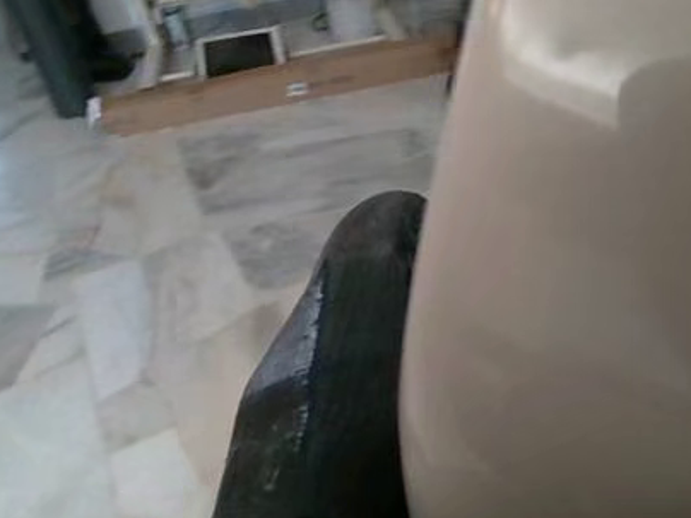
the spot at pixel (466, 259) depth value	0.068 m
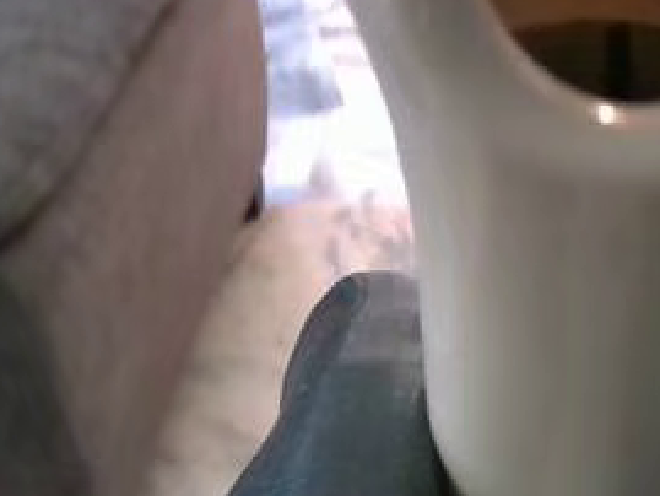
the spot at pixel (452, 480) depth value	0.070 m
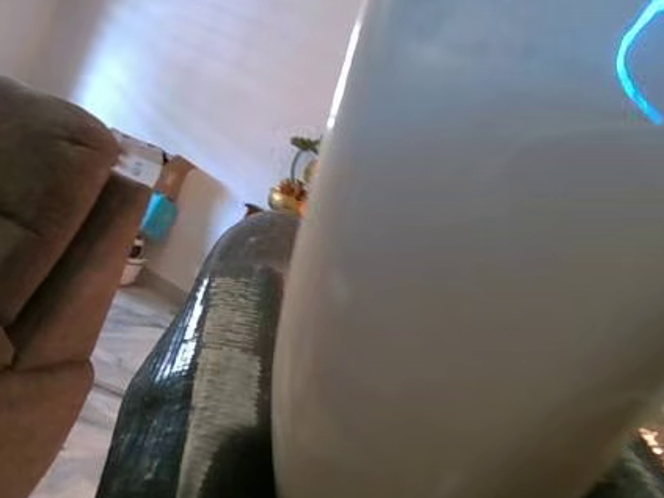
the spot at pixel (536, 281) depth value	0.063 m
